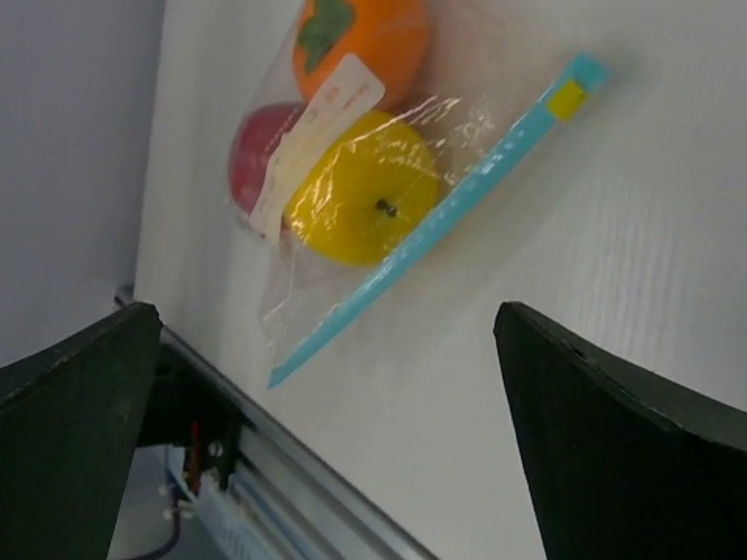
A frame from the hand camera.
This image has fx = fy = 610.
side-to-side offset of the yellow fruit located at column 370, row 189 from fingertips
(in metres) Right 0.018 metres
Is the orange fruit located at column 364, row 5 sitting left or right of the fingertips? Right
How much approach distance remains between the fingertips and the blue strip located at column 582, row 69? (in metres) 0.115 metres
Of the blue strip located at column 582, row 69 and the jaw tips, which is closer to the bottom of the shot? The jaw tips
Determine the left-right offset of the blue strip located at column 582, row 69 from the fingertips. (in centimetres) Right 9.6 centimetres
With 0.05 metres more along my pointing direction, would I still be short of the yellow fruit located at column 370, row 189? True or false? True
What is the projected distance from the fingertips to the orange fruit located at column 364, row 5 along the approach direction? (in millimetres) 193 millimetres
